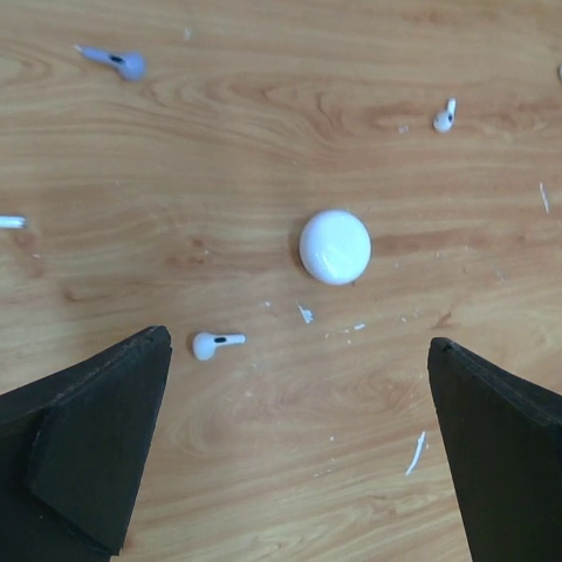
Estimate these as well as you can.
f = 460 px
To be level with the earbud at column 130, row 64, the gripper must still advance 7 inches.
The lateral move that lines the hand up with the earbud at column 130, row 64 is 4 inches to the left.
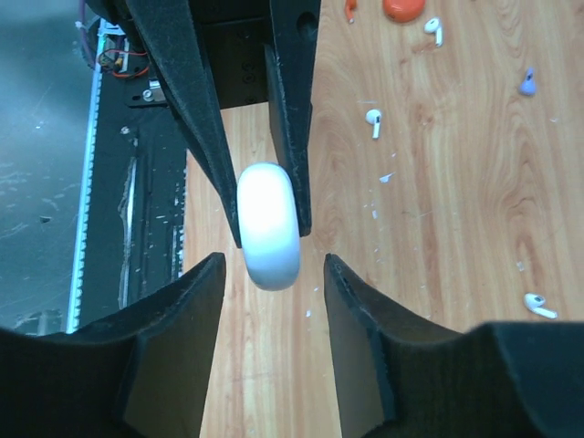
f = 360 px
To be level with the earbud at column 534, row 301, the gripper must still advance 3 inches.
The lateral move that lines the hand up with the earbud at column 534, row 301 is 10 inches to the right.
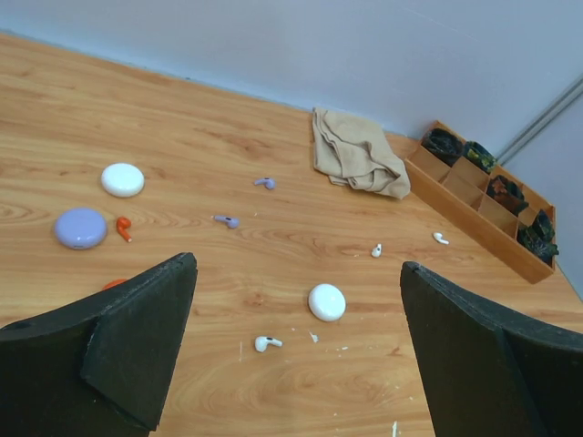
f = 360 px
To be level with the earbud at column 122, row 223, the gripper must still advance 7 inches.
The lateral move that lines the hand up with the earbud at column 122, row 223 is 8 inches to the left.
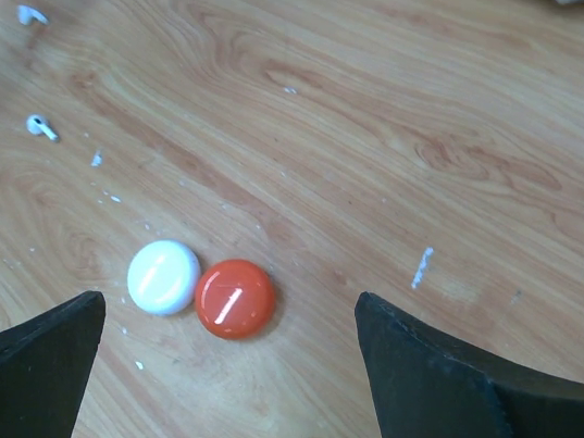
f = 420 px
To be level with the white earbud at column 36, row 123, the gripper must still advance 9 inches.
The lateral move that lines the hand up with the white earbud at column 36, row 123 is 7 inches to the left.
